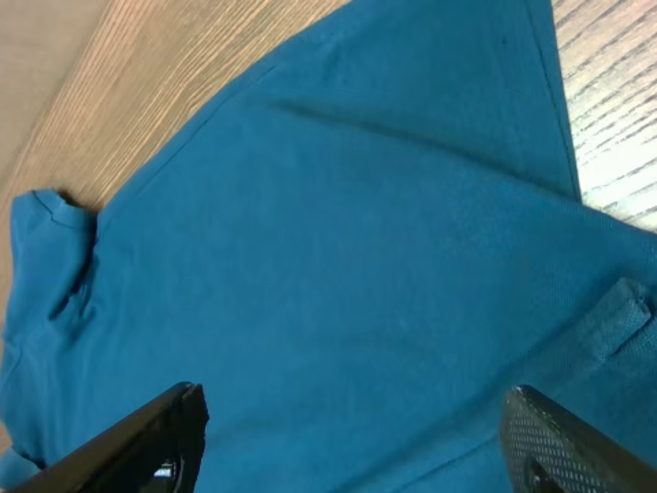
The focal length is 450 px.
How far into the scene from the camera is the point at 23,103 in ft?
1.676

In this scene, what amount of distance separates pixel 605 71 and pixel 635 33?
1.8 centimetres

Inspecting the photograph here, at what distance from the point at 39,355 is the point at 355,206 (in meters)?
0.421

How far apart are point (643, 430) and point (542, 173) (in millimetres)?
115

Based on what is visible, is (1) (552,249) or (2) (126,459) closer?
(2) (126,459)

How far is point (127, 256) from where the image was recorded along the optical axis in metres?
0.405

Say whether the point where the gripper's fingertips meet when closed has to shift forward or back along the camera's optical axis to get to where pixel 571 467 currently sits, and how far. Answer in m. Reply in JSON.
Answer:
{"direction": "back", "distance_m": 0.031}

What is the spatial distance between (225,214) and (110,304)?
0.179 m

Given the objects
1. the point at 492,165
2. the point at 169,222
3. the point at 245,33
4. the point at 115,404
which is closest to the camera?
the point at 492,165

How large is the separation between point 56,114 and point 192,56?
0.241 m

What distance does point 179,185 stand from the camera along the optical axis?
0.358 m

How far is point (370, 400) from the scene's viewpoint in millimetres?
253

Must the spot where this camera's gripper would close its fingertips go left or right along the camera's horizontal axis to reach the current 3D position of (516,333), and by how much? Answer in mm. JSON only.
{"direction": "right", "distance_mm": 83}

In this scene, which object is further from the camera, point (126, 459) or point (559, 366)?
point (559, 366)

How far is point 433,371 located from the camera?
0.752 feet

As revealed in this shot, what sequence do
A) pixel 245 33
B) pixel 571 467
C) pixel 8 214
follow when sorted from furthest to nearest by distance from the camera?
pixel 8 214 > pixel 245 33 > pixel 571 467

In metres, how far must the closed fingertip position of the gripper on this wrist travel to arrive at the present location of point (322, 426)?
0.196

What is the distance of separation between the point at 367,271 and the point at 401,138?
0.077 metres

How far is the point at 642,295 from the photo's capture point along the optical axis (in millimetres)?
168

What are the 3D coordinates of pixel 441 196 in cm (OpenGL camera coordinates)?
(5.8, 2.6, -22.6)

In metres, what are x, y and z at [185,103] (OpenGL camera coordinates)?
(-0.115, 0.115, -0.363)

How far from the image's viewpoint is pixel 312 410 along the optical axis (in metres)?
0.279

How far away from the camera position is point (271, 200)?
11.82 inches

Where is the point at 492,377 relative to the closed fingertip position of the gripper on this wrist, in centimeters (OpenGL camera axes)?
(7.4, -2.9, -11.6)

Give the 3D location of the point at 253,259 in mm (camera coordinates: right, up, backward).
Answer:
(-51, -9, -311)

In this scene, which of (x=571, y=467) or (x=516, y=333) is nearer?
(x=571, y=467)

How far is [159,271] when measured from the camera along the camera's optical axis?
37.8 centimetres
